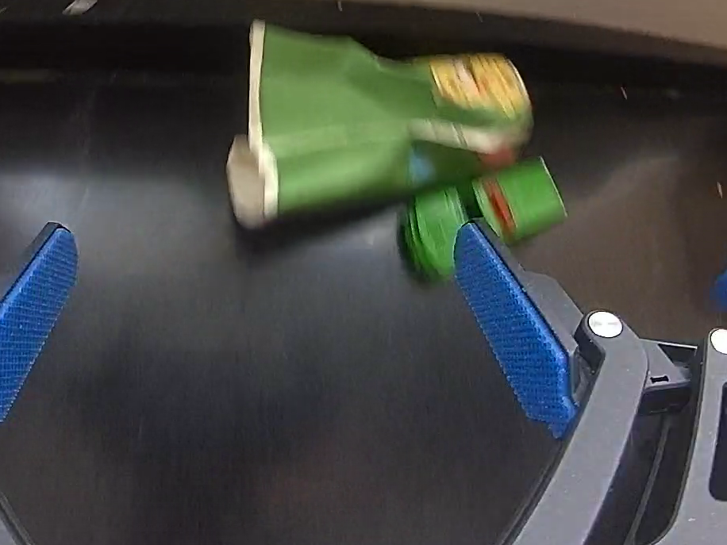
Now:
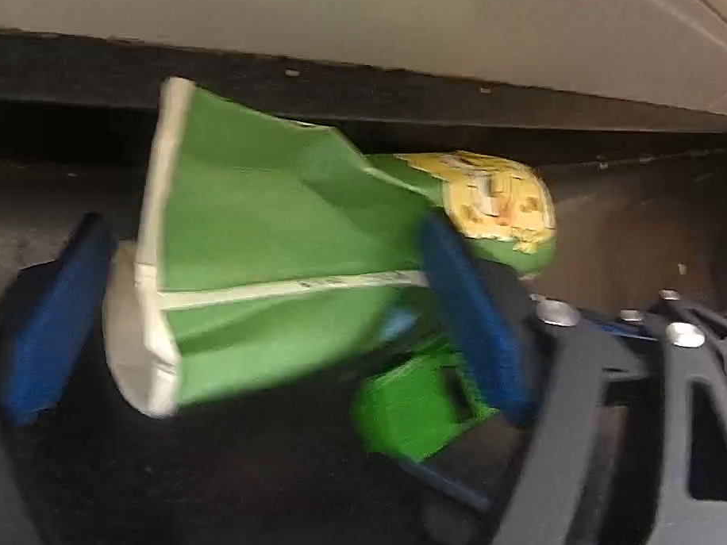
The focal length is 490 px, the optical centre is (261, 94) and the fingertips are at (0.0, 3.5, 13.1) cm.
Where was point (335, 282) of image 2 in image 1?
[368, 136]
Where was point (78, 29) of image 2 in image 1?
out of view
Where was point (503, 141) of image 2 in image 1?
[504, 54]
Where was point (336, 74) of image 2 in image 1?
[371, 8]
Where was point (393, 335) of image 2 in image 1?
[418, 177]
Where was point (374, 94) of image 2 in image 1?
[397, 19]
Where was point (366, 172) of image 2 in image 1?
[380, 70]
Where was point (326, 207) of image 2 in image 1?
[359, 92]
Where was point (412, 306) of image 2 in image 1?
[429, 158]
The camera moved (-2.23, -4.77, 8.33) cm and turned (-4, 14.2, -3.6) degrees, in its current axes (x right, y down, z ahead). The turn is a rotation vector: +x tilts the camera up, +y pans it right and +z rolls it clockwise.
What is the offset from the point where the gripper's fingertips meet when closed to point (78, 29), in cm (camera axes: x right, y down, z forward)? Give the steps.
Same point in image 1: out of view, so can't triangulate
Depth by eye ≈ 11.1 cm
Right of the camera ≈ -4.4 cm
Down from the camera ≈ -1.6 cm
Offset = (right, down, depth) - fingertips = (-4.4, -1.6, 11.1) - (0.0, 3.5, 13.1) = (-4.4, -5.1, -2.0) cm
Would the fingertips close on that exact spot? no
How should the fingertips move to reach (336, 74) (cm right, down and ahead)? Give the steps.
Same point in image 1: (371, 8)
Lens distortion: small
With the camera's turn undone = (371, 8) rotated by (4, -14.2, 3.6) degrees = (255, -22)
Disparity in y = -22 - 74 = -96 px
Pixels from centre = -22 - 94 = -116 px
Depth = (focal length × move down - pixels from centre × move ahead) / disparity = (490 × (-4.77) - (-116) × 8.33) / (-96) = (-2337.3 - (-966.28)) / (-96) = -1371.02 / (-96) = 14.3 cm
Right of the camera = (x - centre x) × depth / focal length = (336 - 261) × 14.3 / 490 = 2.2 cm
Down from the camera = (y - centre y) × depth / focal length = (74 - 94) × 14.3 / 490 = -0.6 cm
Offset = (right, down, depth) - fingertips = (2.2, -0.6, 14.3) - (0.0, 3.5, 13.1) = (2.2, -4.1, 1.2) cm
Would the fingertips close on that exact spot? no
